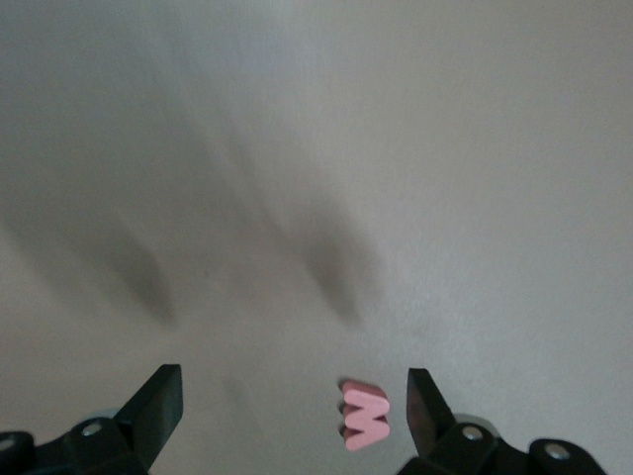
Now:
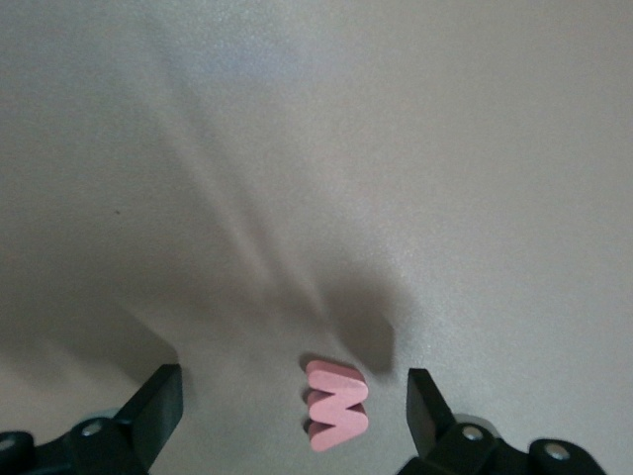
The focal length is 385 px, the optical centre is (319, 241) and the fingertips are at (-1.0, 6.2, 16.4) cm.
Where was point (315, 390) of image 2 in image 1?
[349, 404]
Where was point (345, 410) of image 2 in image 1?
[372, 420]
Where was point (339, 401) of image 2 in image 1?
[367, 413]
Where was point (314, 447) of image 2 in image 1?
[348, 448]
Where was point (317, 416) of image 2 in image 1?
[350, 424]
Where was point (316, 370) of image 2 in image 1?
[350, 390]
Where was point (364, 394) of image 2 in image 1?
[386, 408]
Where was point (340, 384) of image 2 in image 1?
[368, 400]
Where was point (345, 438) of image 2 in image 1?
[372, 441]
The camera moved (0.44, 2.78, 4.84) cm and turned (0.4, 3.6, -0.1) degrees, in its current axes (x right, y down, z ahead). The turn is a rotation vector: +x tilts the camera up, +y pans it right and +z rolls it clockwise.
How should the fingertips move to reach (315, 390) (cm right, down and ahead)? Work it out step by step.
In image 1: (349, 404)
Lens distortion: small
With the camera's turn undone = (349, 404) rotated by (-0.4, -3.6, 0.1) degrees = (325, 407)
Parallax in y = 407 - 390 = 17 px
Pixels from centre = 407 - 241 = 166 px
Depth = (focal length · move down - pixels from centre · move ahead) / parallax = (385 · 2.78 - 166 · 4.84) / 17 = (1070.3 - 803.44) / 17 = 266.86 / 17 = 15.7 cm
Right of the camera = (x - centre x) · depth / focal length = (315 - 319) · 15.7 / 385 = -0.2 cm
Down from the camera = (y - centre y) · depth / focal length = (390 - 241) · 15.7 / 385 = 6.1 cm
Offset = (right, down, depth) - fingertips = (-0.2, 6.1, 15.7) - (-1.0, 6.2, 16.4) = (0.8, -0.1, -0.7) cm
Is that point where the fingertips would close? yes
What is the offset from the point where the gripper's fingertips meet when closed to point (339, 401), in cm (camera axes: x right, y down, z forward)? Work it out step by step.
In image 1: (367, 413)
Lens distortion: small, but the shift is too small to rely on once the turn is undone
Estimated depth ≈ 15.0 cm
Right of the camera = (x - centre x) · depth / focal length = (339 - 319) · 15.0 / 385 = 0.8 cm
Down from the camera = (y - centre y) · depth / focal length = (401 - 241) · 15.0 / 385 = 6.2 cm
Offset = (right, down, depth) - fingertips = (0.8, 6.2, 15.0) - (-1.0, 6.2, 16.4) = (1.8, 0.0, -1.4) cm
Is that point where the fingertips would close? yes
